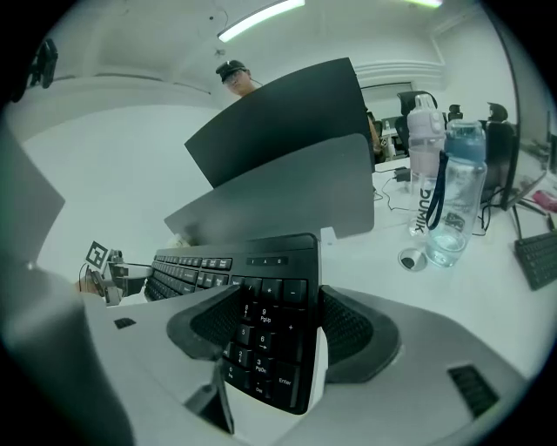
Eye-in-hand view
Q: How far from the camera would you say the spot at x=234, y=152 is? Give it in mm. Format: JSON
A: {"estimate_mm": 423}
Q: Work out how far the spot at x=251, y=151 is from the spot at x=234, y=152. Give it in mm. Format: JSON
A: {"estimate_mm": 64}
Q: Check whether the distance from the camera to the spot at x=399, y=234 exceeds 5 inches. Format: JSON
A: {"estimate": true}
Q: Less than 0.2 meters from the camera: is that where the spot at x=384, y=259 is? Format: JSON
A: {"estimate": false}
